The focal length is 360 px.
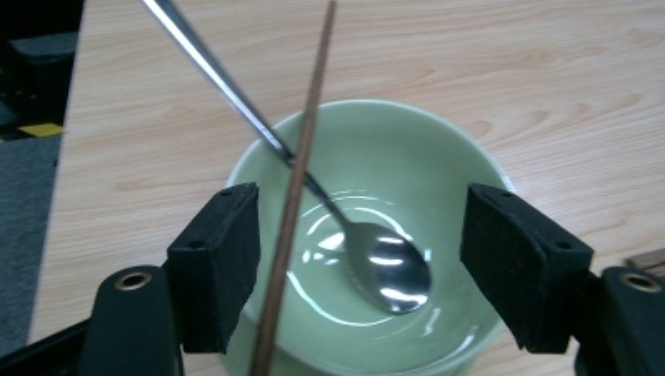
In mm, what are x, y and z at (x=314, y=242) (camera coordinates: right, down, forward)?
(-10, 29, 197)

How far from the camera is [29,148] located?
0.991 meters

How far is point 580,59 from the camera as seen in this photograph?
1.025 ft

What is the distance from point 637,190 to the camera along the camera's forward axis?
242 mm

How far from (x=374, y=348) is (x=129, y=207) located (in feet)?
0.537

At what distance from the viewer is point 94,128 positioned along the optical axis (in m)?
0.247

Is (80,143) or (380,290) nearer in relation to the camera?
(380,290)

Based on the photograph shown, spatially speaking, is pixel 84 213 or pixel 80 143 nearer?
pixel 84 213

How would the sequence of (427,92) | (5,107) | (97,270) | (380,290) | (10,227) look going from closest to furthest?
1. (380,290)
2. (97,270)
3. (427,92)
4. (10,227)
5. (5,107)

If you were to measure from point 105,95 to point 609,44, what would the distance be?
1.392ft

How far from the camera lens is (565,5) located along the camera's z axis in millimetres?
354

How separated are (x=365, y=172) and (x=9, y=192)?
3.667 feet

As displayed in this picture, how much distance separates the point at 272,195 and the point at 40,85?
4.239 ft

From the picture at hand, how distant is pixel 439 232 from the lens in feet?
0.629

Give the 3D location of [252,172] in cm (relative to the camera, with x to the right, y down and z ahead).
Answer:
(-3.5, -0.7, 15.8)

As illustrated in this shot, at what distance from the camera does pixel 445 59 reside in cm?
30.3

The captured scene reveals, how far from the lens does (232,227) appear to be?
8.0cm
